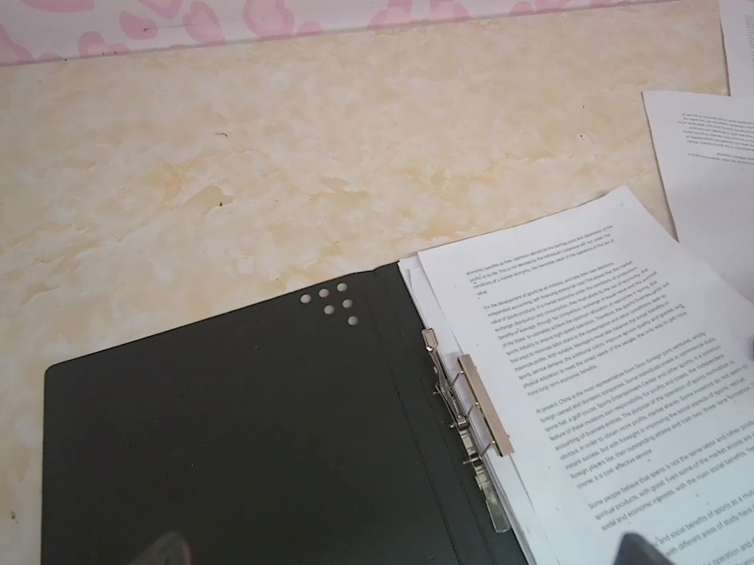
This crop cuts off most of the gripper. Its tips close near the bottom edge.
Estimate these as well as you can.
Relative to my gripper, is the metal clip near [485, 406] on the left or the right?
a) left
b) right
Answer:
b
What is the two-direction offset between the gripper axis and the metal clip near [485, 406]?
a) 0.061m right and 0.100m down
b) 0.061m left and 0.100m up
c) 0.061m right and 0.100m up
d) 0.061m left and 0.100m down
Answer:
a
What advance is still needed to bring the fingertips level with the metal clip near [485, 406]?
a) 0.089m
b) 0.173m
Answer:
b
